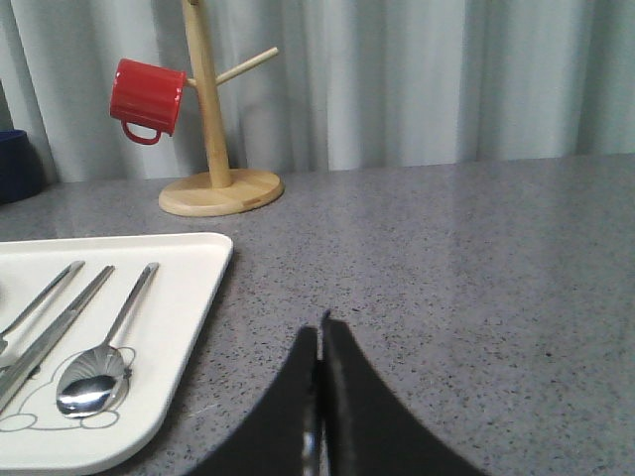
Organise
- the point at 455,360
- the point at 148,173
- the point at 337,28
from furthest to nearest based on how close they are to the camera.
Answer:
the point at 148,173
the point at 337,28
the point at 455,360

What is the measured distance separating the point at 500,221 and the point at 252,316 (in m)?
0.271

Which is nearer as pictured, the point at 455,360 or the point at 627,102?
the point at 455,360

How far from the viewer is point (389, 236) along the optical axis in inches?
18.43

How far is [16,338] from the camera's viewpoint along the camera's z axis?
34.8cm

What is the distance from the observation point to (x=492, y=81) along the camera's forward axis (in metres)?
0.636

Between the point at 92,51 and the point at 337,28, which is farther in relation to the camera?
the point at 92,51

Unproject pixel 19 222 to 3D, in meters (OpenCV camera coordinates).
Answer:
(-0.336, -0.004, 0.562)

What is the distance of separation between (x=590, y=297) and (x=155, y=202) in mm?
467

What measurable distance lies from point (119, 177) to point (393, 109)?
0.403 metres

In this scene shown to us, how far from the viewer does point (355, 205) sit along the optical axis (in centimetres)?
54.9

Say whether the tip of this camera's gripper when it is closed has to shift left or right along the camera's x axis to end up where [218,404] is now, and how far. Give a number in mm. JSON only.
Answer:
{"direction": "left", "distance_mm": 57}

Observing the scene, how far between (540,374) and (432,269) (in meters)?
0.135

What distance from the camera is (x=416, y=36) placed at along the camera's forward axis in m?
0.609

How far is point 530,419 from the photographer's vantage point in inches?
9.90

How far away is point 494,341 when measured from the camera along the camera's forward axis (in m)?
0.312

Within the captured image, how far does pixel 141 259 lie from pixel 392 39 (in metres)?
0.404

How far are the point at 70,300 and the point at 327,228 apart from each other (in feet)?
0.783

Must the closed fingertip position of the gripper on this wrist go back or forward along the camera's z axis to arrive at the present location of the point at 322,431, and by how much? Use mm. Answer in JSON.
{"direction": "back", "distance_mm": 29}

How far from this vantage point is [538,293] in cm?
36.0

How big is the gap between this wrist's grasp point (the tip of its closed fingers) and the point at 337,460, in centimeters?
3.8

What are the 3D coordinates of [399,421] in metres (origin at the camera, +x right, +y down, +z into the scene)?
(0.013, 0.029, 0.073)

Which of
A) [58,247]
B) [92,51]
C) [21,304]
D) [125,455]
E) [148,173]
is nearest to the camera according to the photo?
[125,455]

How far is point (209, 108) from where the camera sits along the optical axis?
1.836 ft

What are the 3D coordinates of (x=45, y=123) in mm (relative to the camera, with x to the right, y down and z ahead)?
(-369, -141, 676)

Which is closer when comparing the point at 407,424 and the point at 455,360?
the point at 407,424

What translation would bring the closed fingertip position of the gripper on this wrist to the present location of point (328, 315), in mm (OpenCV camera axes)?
(7, 31, 226)
